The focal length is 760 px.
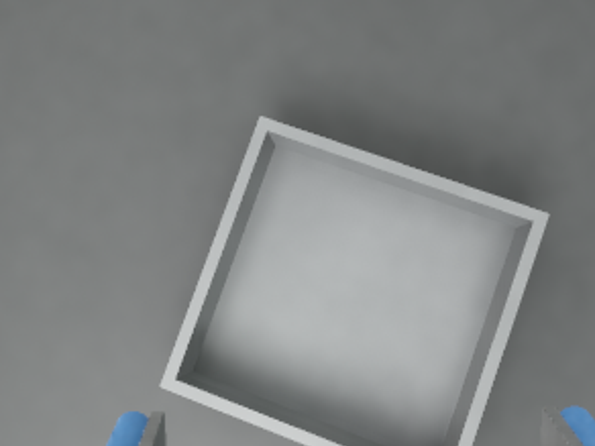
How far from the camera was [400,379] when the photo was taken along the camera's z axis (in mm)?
358

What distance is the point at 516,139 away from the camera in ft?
1.20

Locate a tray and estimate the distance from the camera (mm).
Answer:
(355, 306), 362 mm

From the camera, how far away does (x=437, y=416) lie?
355mm

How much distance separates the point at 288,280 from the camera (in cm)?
36.6

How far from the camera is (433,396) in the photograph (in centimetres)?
35.6

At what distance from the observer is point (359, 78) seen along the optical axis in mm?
375

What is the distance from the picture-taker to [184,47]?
0.38 meters

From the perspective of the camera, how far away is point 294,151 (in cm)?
37.0
